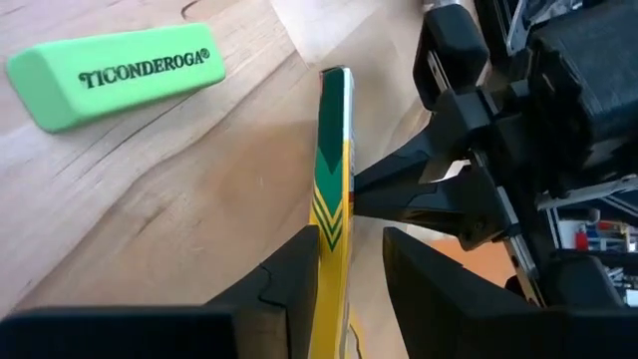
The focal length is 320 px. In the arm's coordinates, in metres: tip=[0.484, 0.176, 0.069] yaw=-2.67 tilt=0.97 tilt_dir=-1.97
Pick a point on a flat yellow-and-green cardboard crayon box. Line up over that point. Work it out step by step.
Flat yellow-and-green cardboard crayon box: pixel (334, 189)
Spot straight below the gripper: (344, 239)
Gap right in the picture ≈ -0.003 m
Gap up in the picture ≈ 0.017 m
Picture right, in the arm's axes = (cos(yaw), sin(yaw)) = (cos(-2.67), sin(-2.67)) = (-0.891, -0.454)
Picture up, in the arm's axes = (-sin(yaw), cos(yaw)) = (0.454, -0.891)
Move = gap right · picture right + gap up · picture up = -0.003 · (-0.891, -0.454) + 0.017 · (0.454, -0.891) = (0.010, -0.014) m
Target = tip + move = (0.484, 0.176) + (0.010, -0.014) = (0.494, 0.162) m
Distance to move = √(0.010² + (-0.014)²) = 0.017 m
Already lined up (within 0.02 m)? 0.017 < 0.02, so yes
